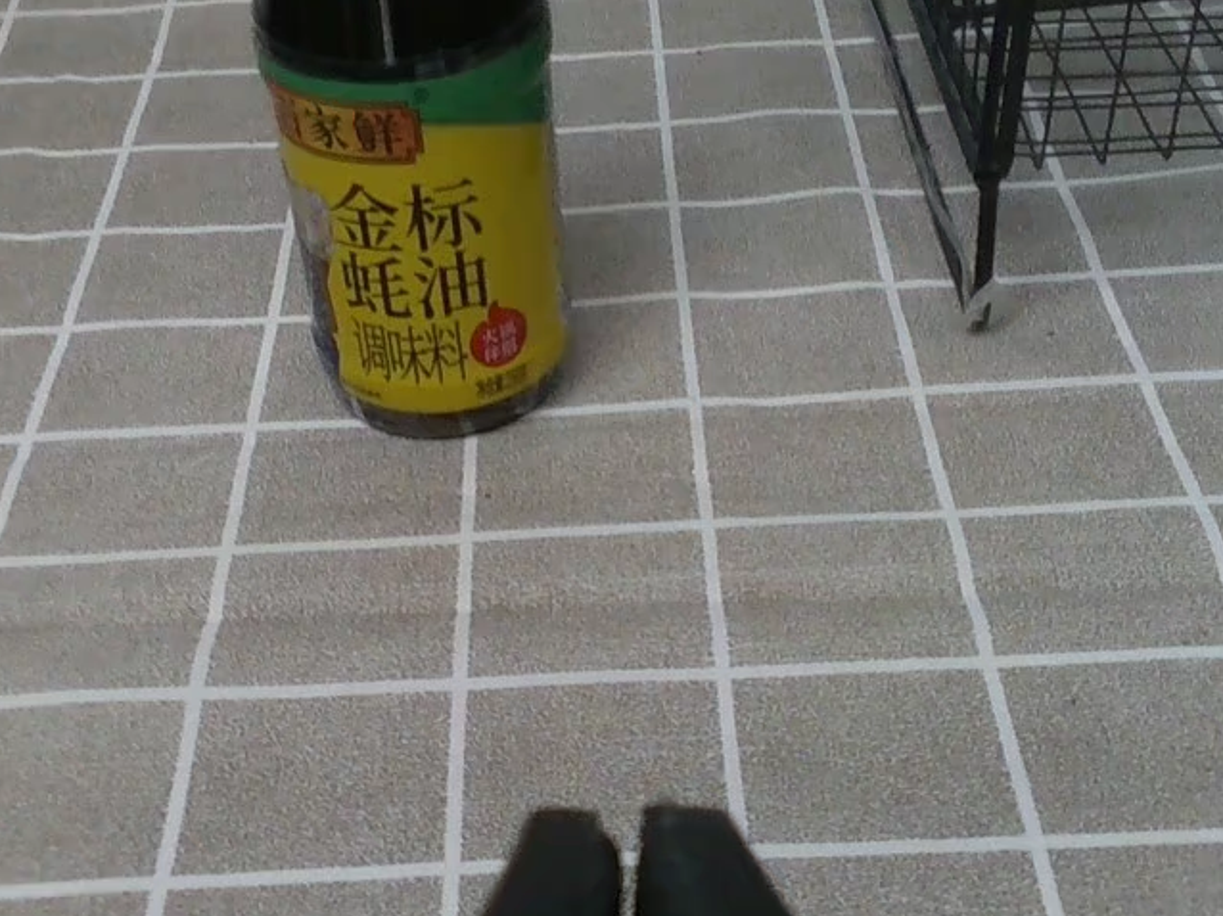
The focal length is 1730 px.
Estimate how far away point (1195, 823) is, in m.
0.28
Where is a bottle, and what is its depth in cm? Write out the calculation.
Location: (399, 0)
Edge pixels: (275, 121), (550, 104)
Span in the image = √((550 - 275)² + (121 - 104)²) = 276 px
Physical span ≈ 5.2 cm
Depth = focal length × physical span / span in the image = 1730 × 5.2 / 276 = 32.6 cm
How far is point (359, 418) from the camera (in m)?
0.37
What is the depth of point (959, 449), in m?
0.35
